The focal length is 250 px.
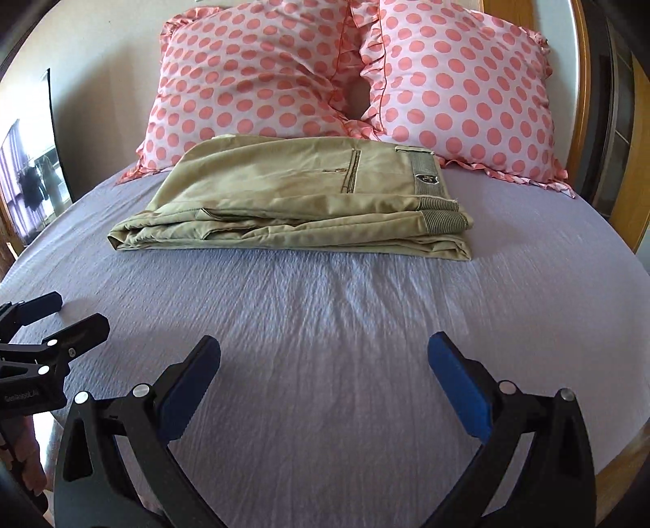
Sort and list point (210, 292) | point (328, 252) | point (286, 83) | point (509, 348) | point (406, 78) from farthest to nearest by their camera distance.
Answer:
point (286, 83), point (406, 78), point (328, 252), point (210, 292), point (509, 348)

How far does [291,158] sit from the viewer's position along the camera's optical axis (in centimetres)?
27.5

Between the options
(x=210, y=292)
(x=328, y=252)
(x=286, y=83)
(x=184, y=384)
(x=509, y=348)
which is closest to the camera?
(x=184, y=384)

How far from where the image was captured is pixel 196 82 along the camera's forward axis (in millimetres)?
327

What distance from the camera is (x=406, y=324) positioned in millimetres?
126

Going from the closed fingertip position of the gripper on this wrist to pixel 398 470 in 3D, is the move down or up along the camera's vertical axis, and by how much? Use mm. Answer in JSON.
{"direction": "down", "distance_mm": 45}

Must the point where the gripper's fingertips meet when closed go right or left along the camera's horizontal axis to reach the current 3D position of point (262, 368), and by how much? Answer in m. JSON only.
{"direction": "left", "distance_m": 0.031}

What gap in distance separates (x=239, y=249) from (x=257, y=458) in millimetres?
141

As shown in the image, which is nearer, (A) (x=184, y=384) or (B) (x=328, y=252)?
(A) (x=184, y=384)

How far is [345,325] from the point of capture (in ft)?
0.418

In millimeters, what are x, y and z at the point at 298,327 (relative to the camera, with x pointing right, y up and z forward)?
(-13, -33, 127)

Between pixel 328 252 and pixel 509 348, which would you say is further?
pixel 328 252

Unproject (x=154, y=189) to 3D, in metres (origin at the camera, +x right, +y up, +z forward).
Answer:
(-0.254, 0.111, 0.300)

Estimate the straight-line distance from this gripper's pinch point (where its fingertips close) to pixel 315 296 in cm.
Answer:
2.4

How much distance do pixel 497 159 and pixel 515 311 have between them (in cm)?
30.7

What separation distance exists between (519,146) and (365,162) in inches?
10.89

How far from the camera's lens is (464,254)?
0.162 metres

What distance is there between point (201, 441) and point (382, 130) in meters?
0.439

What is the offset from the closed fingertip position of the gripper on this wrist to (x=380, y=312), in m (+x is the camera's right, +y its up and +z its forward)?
(0.029, 0.010, 0.004)

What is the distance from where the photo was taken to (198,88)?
1.083 ft

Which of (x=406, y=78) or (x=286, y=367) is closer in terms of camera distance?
(x=286, y=367)

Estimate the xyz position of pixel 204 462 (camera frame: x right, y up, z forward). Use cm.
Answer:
(-5.1, -8.4, 7.1)

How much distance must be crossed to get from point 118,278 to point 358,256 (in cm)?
19.6

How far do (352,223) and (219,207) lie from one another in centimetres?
9.3

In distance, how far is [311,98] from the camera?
367 millimetres

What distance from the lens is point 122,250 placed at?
18.5 cm

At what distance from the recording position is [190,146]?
0.349 metres
